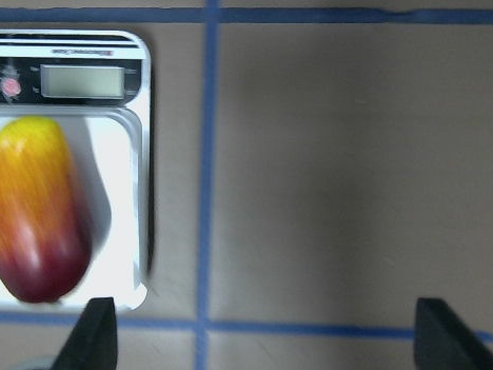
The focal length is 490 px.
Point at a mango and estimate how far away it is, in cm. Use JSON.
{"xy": [33, 207], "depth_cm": 31.1}
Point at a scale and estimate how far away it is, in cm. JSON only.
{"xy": [81, 78], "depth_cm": 35.0}
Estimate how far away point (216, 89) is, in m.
0.361
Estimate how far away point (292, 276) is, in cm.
38.9
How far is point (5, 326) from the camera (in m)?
0.412
